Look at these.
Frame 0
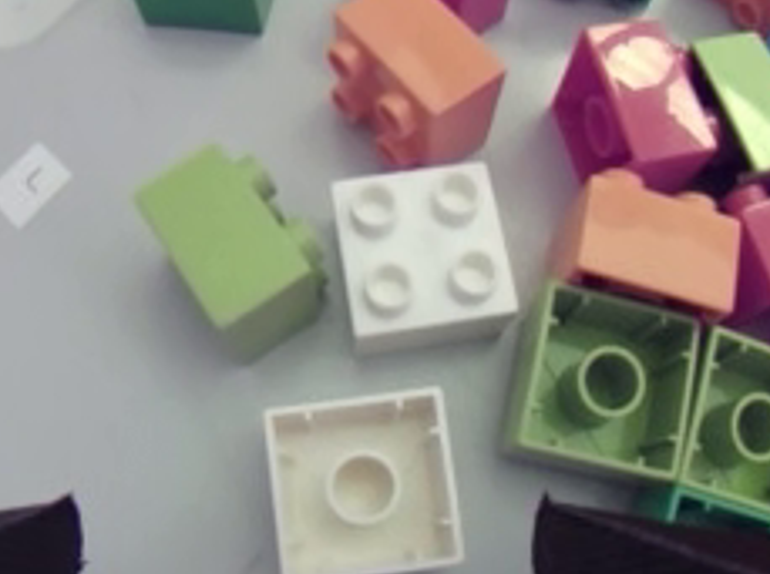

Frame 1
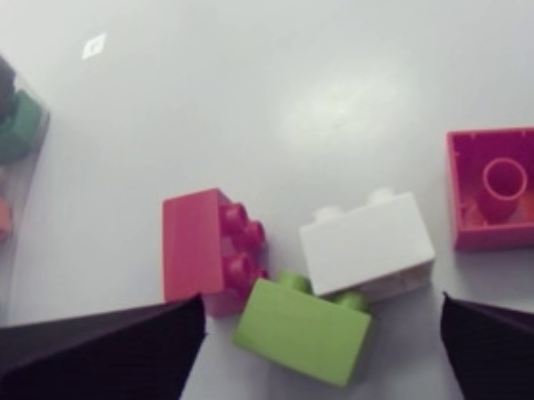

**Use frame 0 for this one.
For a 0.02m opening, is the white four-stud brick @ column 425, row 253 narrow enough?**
No.

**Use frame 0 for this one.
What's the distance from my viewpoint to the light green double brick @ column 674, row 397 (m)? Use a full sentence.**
The camera's distance to the light green double brick @ column 674, row 397 comes out to 0.13m.

